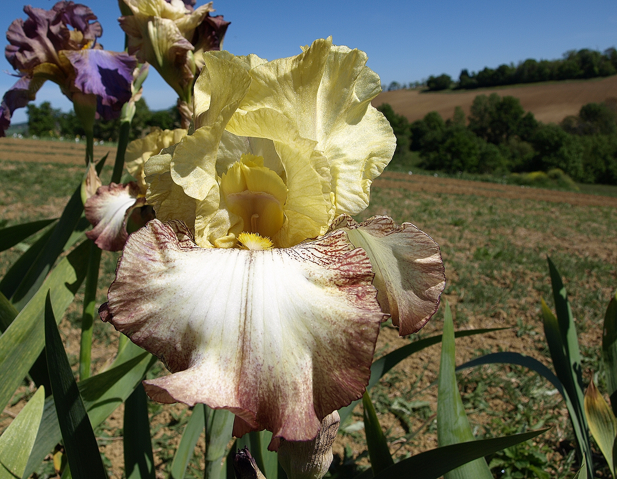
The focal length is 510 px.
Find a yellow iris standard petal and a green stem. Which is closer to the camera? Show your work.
Yellow iris standard petal: at (328, 115), depth ≈ 20.4 cm
Green stem: at (89, 310), depth ≈ 31.9 cm
Depths: 20.4 < 31.9
Closer to the camera: yellow iris standard petal
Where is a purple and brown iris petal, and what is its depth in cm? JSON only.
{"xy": [250, 326], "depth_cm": 15.9}
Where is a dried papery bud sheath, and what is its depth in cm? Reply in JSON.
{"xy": [90, 183], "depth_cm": 33.3}
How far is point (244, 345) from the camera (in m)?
0.16
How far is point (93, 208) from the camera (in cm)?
31.2
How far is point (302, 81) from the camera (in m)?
0.20
